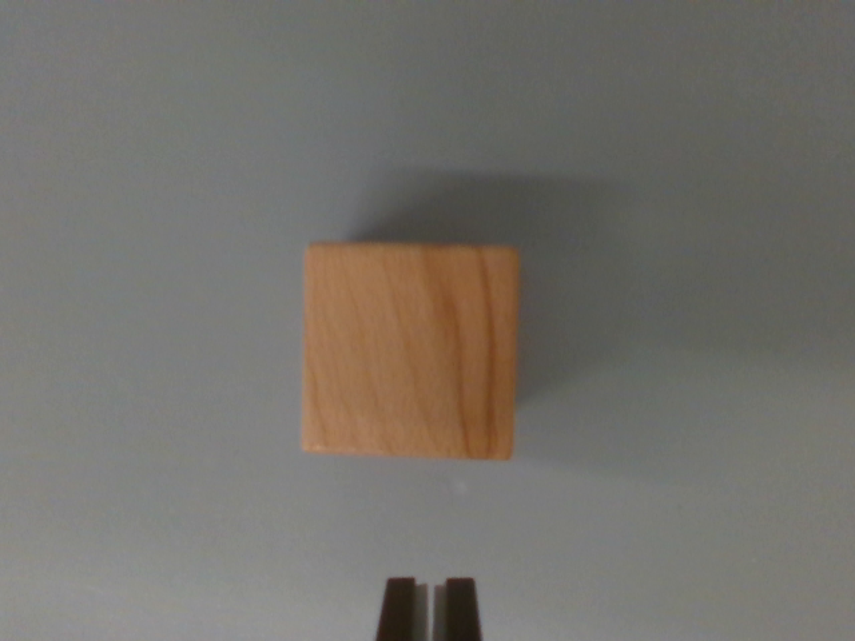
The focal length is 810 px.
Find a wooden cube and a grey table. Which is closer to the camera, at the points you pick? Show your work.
Wooden cube: at (409, 351), depth ≈ 16.7 cm
Grey table: at (148, 401), depth ≈ 21.1 cm
Depths: 16.7 < 21.1
Closer to the camera: wooden cube
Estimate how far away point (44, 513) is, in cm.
21.3
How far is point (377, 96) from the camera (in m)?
0.204
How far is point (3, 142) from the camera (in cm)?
20.7
